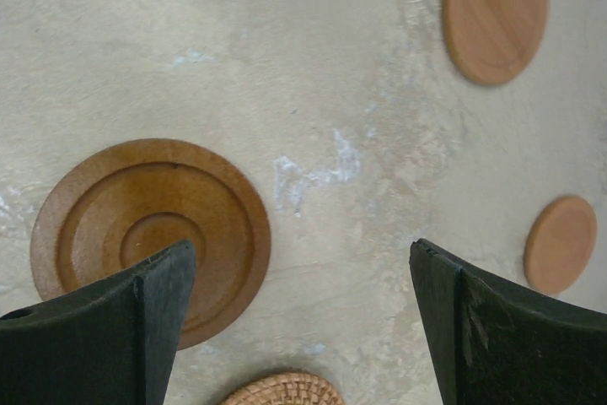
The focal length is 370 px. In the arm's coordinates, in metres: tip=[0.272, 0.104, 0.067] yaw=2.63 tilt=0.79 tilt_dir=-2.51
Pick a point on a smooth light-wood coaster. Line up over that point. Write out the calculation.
Smooth light-wood coaster: pixel (153, 193)
Spot straight below the gripper: (264, 219)
Offset right in the picture ≈ -0.055 m
Offset up in the picture ≈ 0.018 m
Picture right, in the arm's axes = (cos(yaw), sin(yaw)) = (cos(2.63), sin(2.63)) = (-0.872, 0.490)
Picture up, in the arm's axes = (-sin(yaw), cos(yaw)) = (-0.490, -0.872)
Move = offset right · picture right + offset up · picture up = -0.055 · (-0.872, 0.490) + 0.018 · (-0.490, -0.872) = (0.039, -0.043) m
New position = tip + move = (0.272, 0.104) + (0.039, -0.043) = (0.311, 0.061) m
Distance to move = √(0.039² + (-0.043)²) = 0.058 m
Lined up before the move (within 0.02 m)? 0.058 ≥ 0.02, so no
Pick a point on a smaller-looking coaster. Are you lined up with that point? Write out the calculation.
Smaller-looking coaster: pixel (563, 232)
Spot straight below the gripper: (264, 219)
Offset right in the picture ≈ 0.270 m
Offset up in the picture ≈ -0.037 m
Picture right, in the arm's axes = (cos(yaw), sin(yaw)) = (cos(2.63), sin(2.63)) = (-0.872, 0.490)
Picture up, in the arm's axes = (-sin(yaw), cos(yaw)) = (-0.490, -0.872)
Move = offset right · picture right + offset up · picture up = 0.270 · (-0.872, 0.490) + (-0.037) · (-0.490, -0.872) = (-0.217, 0.165) m
New position = tip + move = (0.272, 0.104) + (-0.217, 0.165) = (0.055, 0.269) m
Distance to move = √((-0.217)² + 0.165²) = 0.273 m
Lined up (within 0.02 m)? 0.273 ≥ 0.02, so no
